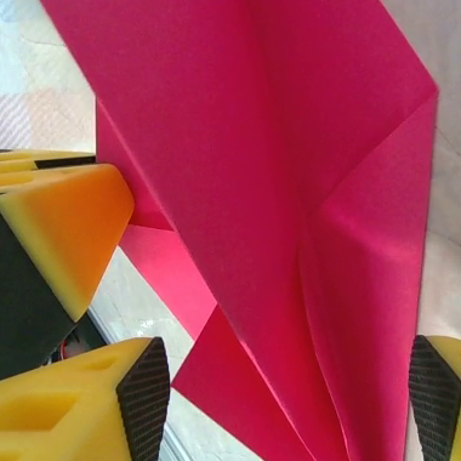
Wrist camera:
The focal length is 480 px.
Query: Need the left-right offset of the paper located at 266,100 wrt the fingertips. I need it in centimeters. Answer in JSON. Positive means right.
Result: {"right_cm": -0.5}
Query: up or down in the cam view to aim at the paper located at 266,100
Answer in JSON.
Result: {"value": "up"}
